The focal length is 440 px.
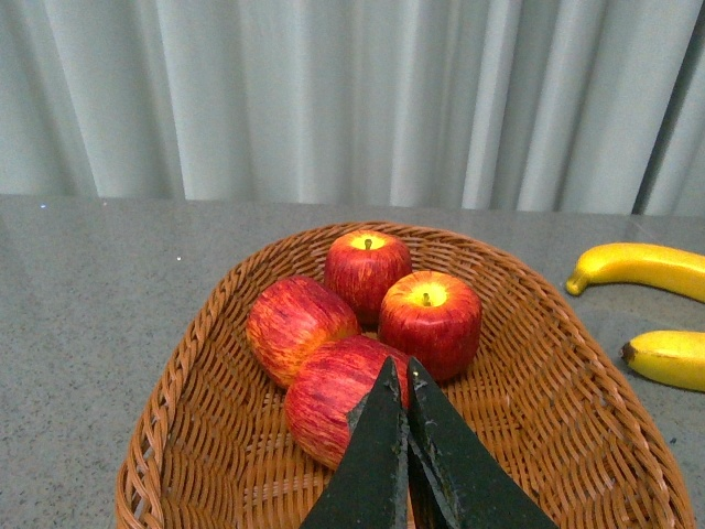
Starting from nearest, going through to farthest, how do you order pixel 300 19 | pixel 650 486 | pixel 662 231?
pixel 650 486 < pixel 300 19 < pixel 662 231

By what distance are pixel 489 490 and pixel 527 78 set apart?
607 mm

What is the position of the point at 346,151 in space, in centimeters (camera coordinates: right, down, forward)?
(-0.8, -16.8, 62.0)

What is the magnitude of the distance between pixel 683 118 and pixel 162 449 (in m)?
0.673

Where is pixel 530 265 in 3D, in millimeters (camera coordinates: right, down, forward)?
(195, -6, 480)

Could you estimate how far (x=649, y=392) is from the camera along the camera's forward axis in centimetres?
31.2

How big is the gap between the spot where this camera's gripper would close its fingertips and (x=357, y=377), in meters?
0.117

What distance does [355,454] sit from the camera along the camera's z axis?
0.068 meters

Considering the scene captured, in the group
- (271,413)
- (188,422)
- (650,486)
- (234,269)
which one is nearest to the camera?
(650,486)

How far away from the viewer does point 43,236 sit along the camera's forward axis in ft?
1.715

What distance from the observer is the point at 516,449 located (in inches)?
10.02

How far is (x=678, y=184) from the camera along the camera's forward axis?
0.598 metres

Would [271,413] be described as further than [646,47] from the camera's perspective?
No

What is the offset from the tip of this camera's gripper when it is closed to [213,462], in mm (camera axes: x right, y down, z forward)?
(-79, 75, 119)

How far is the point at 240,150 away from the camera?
0.622 m

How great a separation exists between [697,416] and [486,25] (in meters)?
0.460

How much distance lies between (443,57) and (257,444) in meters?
0.505

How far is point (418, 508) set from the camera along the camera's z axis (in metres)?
0.078

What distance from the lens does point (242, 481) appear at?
23.3 cm

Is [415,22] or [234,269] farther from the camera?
[415,22]

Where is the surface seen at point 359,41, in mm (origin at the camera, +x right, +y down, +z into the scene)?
(9, -290, 552)

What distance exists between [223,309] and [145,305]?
0.146m

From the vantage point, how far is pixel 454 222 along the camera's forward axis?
1.922 feet

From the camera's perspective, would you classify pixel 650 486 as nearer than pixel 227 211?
Yes

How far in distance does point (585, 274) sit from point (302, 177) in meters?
0.375

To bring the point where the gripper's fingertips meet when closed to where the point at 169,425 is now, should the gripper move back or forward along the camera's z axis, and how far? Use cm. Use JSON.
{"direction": "forward", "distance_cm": 9.9}

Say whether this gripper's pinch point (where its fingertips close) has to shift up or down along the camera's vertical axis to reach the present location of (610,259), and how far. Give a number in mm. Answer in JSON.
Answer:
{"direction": "up", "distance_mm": 33}
